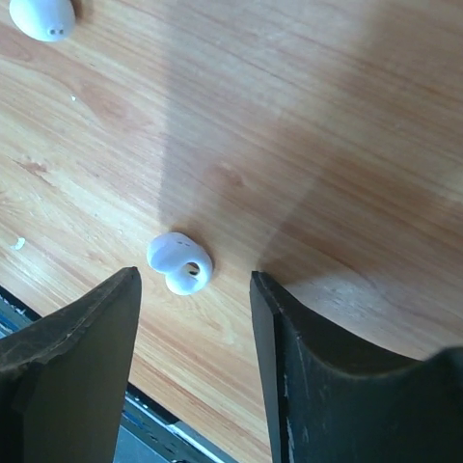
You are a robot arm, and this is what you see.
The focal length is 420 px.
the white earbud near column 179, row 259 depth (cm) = 15
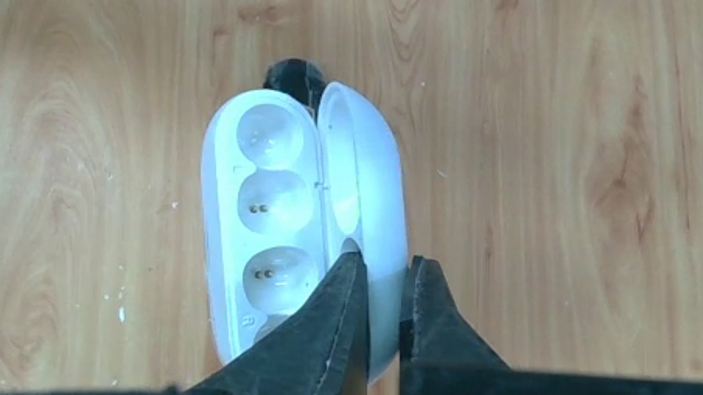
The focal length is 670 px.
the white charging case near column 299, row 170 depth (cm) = 15
